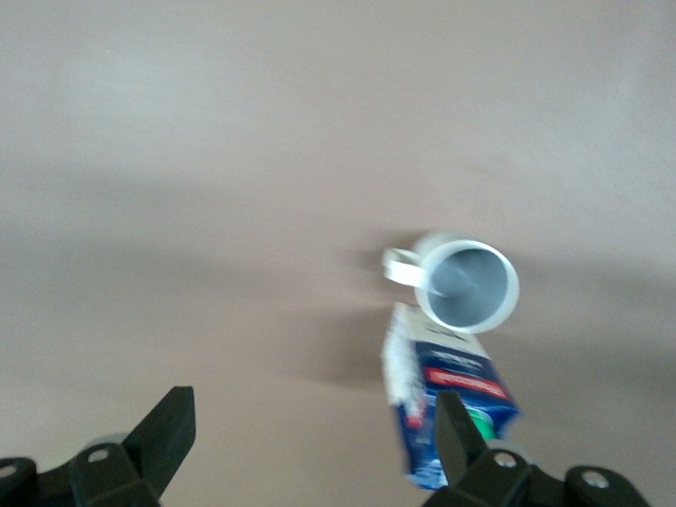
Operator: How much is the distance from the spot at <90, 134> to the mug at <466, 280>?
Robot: 0.442 metres
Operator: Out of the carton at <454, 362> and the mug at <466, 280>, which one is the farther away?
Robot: The mug
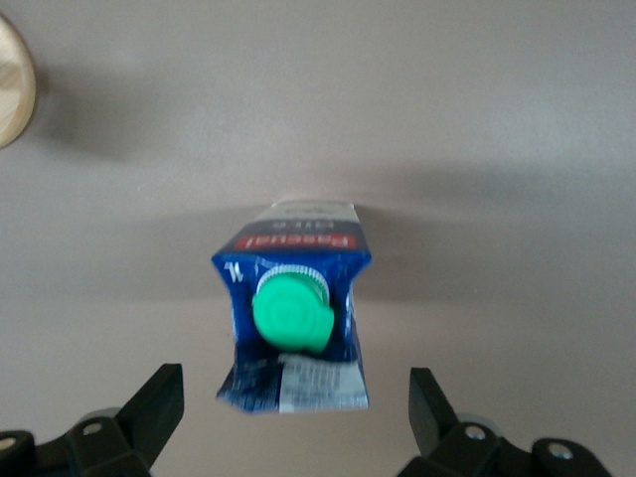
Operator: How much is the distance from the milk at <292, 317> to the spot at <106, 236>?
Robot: 0.279 metres
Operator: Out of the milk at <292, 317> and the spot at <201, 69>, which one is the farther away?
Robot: The spot at <201, 69>
